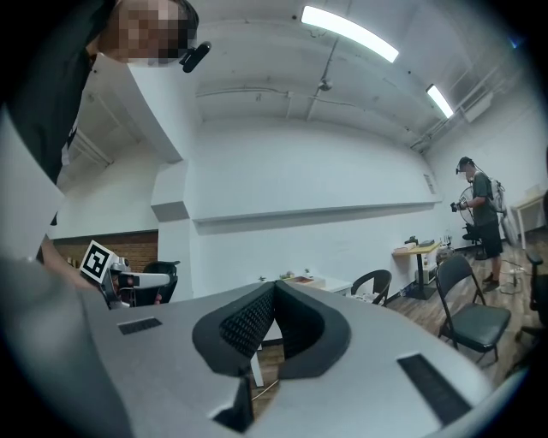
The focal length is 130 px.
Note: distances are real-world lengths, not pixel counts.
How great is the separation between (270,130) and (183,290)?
7.355 ft

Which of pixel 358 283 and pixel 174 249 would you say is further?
pixel 358 283

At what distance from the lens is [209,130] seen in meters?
1.57

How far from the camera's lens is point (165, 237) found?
3.669 ft

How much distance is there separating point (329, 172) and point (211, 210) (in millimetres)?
1513

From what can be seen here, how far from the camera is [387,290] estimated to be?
2.849ft

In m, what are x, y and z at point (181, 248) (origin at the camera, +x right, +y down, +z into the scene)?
(-0.922, 0.299, 1.113)

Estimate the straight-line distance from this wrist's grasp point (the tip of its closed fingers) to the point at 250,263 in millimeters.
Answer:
1332

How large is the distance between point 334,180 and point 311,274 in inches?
47.08

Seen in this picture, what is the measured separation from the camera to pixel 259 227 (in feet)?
4.77

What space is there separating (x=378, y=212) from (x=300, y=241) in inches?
54.89

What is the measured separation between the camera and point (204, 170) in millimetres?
1389

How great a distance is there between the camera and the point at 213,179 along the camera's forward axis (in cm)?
137.4

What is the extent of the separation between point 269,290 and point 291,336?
4.0 centimetres

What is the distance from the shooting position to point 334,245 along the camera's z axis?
1495 mm

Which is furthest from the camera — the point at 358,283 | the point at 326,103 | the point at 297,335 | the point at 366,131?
the point at 366,131

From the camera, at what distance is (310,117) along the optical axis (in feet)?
5.95

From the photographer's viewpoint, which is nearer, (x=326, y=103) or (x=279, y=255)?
(x=279, y=255)

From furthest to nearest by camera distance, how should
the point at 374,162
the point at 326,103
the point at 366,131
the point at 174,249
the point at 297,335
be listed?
the point at 366,131 > the point at 374,162 > the point at 326,103 > the point at 174,249 > the point at 297,335

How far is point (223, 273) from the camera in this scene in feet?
4.19

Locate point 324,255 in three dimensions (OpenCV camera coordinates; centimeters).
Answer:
(58.4, 43.7, 144.9)

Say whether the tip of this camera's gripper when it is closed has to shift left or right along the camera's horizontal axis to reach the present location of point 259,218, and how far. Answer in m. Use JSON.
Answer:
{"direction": "left", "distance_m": 0.164}

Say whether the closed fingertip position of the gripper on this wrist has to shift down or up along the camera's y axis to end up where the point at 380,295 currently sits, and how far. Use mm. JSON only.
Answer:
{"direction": "down", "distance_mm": 617}

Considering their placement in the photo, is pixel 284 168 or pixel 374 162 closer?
pixel 284 168

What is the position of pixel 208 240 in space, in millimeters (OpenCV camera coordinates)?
(-740, 250, 1348)

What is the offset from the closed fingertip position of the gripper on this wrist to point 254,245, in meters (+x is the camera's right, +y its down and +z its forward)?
(-0.212, 0.240, 1.290)

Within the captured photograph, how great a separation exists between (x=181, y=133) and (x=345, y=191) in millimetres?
2090
